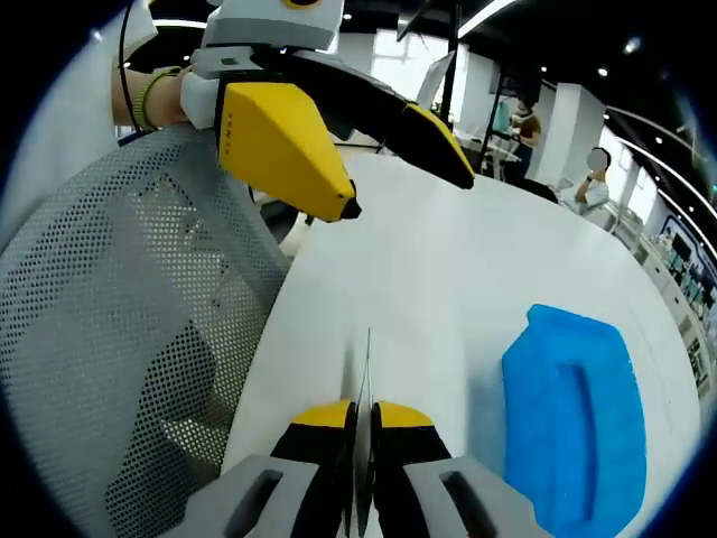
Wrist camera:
[request] How much distance separates the camera from pixel (533, 309)?
(A) 11.9 centimeters
(B) 7.7 centimeters
[reply] (A) 11.9 centimeters
[request] From where the camera stands, is pixel (205, 197) or pixel (261, 241) closer?
(A) pixel (261, 241)
(B) pixel (205, 197)
[reply] (B) pixel (205, 197)
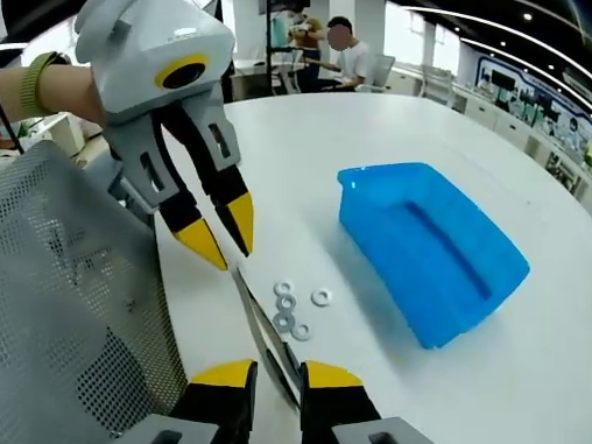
[request] How much distance separates the camera from pixel (258, 349)?
(A) 31.0 centimeters
(B) 14.6 centimeters
[reply] (B) 14.6 centimeters
[request] From where the camera stands, is pixel (445, 228) or pixel (350, 140) closer?
(A) pixel (445, 228)
(B) pixel (350, 140)
[reply] (A) pixel (445, 228)
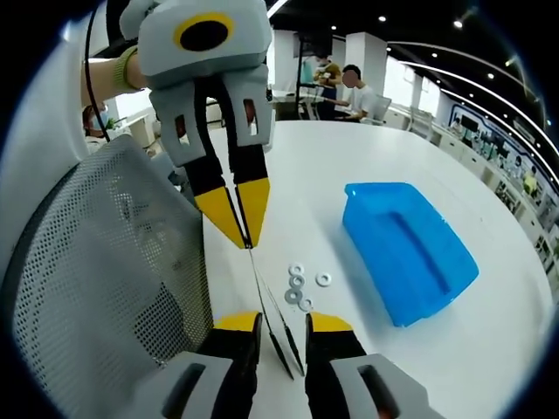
[request] How much distance separates the camera from pixel (174, 120)?
(A) 18.5 centimeters
(B) 4.1 centimeters
(C) 1.9 centimeters
(D) 8.7 centimeters
[reply] (D) 8.7 centimeters
[request] From where the camera stands, is pixel (160, 106) or pixel (349, 116) closer?
(A) pixel (160, 106)
(B) pixel (349, 116)
[reply] (A) pixel (160, 106)
